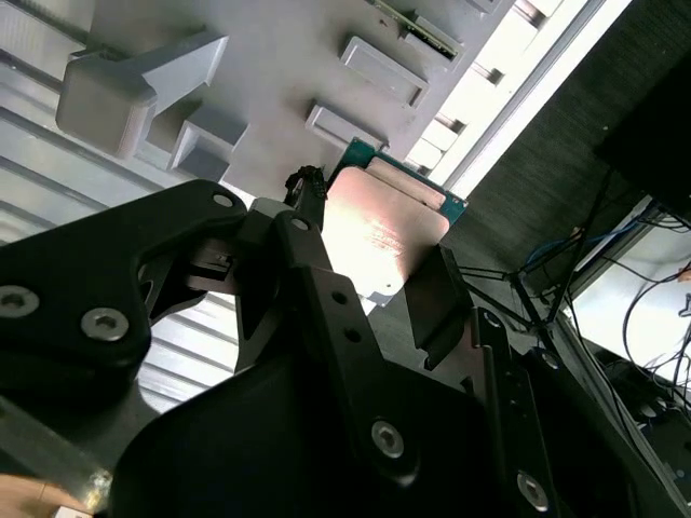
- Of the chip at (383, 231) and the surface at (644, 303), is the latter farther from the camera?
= Yes.
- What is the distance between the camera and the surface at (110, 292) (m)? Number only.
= 0.070
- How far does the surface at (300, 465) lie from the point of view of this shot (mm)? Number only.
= 63
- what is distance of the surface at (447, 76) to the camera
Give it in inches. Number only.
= 10.8
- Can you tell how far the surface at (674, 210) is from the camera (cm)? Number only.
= 89.3
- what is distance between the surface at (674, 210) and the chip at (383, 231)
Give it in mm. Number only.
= 1015
